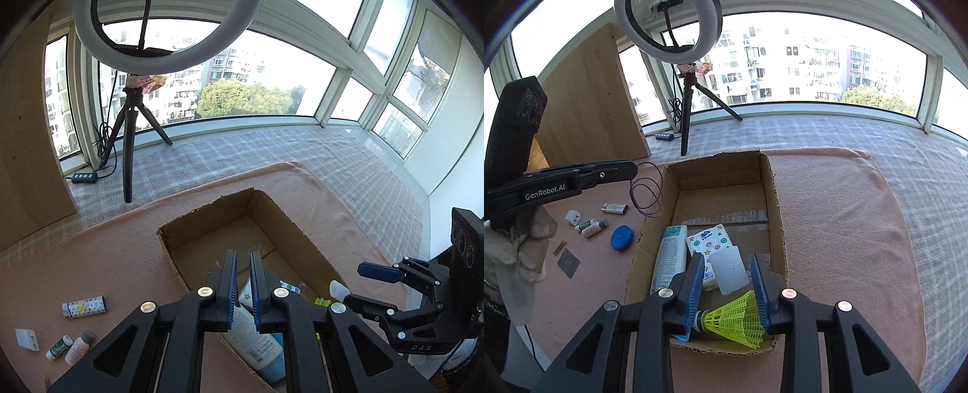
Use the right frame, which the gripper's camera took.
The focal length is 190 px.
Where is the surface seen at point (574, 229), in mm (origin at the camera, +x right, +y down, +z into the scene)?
(-393, 50, 361)

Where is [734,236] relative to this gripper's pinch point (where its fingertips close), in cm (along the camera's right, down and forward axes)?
(0.9, 0.0, 13.4)

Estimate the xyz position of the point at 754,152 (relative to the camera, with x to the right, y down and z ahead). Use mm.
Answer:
(42, -87, 270)

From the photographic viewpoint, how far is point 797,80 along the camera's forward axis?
0.406m

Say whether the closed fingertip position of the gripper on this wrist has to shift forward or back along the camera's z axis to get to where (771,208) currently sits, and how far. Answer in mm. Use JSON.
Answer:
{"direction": "forward", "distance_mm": 116}

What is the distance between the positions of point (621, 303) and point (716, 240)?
0.187m

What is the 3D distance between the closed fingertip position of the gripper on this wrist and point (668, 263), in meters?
0.122

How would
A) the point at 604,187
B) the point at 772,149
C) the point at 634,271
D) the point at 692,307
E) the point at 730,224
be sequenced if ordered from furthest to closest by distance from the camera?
the point at 604,187
the point at 772,149
the point at 730,224
the point at 634,271
the point at 692,307

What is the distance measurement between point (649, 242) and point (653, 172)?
220 millimetres

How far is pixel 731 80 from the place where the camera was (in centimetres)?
43.6

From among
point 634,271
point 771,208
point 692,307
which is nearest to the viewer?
point 692,307

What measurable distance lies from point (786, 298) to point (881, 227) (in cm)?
25.5

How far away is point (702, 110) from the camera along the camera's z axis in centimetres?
51.5

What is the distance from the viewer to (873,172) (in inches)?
10.82

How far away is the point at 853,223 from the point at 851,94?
0.447 m

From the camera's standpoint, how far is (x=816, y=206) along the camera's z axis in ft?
0.876

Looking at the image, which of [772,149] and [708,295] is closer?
[708,295]

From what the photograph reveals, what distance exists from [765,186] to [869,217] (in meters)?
0.179

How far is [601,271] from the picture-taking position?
274mm

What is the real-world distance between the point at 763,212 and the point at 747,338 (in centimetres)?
17.8

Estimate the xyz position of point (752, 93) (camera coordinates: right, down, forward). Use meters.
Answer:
(0.073, -0.337, 0.460)

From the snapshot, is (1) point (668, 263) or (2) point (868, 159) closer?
(1) point (668, 263)

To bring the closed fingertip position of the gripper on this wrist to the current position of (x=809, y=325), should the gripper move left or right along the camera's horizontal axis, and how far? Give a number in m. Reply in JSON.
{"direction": "right", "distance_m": 0.030}

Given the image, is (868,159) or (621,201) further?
(621,201)

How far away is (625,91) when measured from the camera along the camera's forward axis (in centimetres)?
33.5

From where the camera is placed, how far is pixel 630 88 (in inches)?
17.21

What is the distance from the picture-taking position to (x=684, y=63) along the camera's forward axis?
11.07 inches
